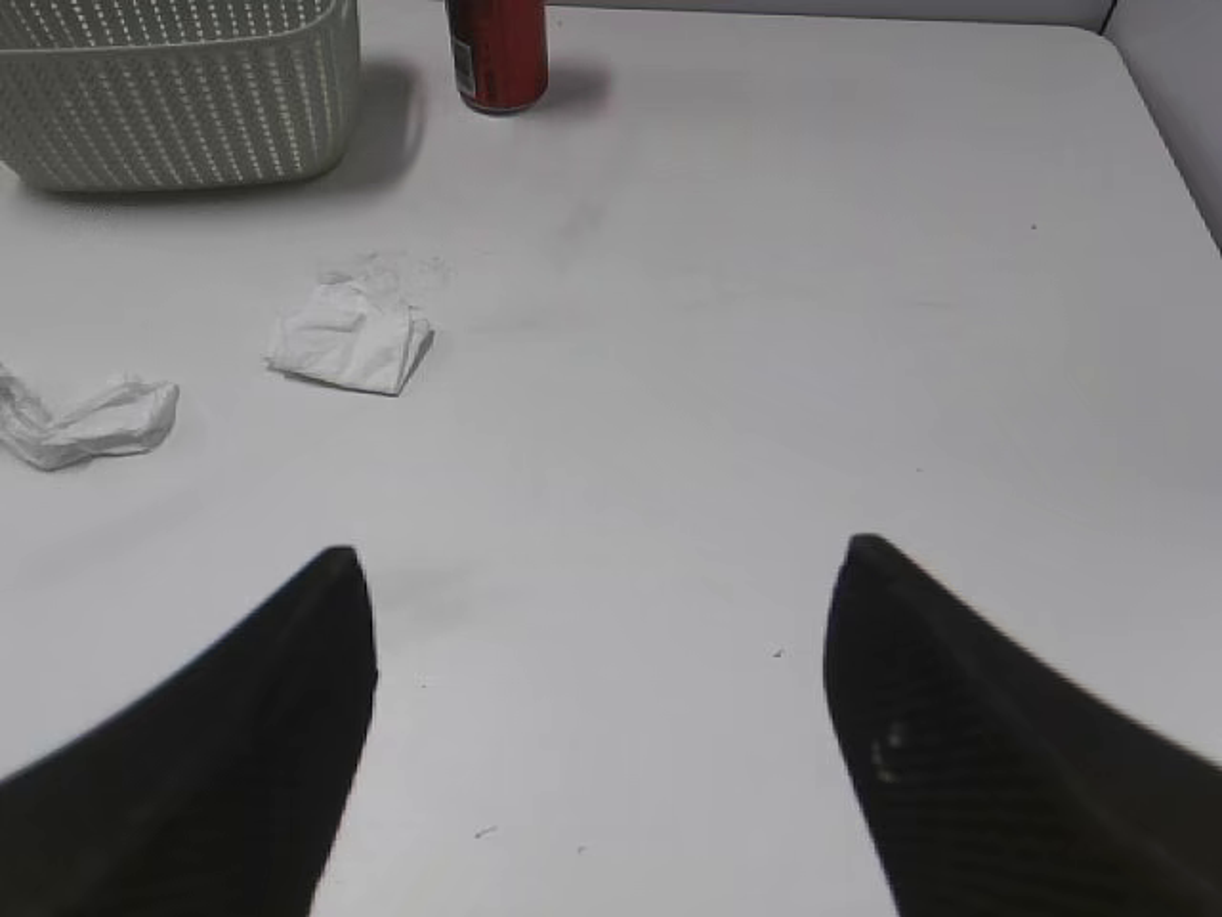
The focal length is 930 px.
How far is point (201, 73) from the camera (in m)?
0.434
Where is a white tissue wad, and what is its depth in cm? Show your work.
Position in the image: (358, 335)
Endpoints: (302, 307), (426, 338)
Apparent span = √((426 − 302)² + (338 − 307)²) = 128 px
Actual span ≈ 5.9 cm
Distance from the camera = focal length × actual span / apparent span = 930 × 5.9 / 128 = 42.9 cm
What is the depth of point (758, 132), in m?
0.543
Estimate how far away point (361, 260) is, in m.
0.474
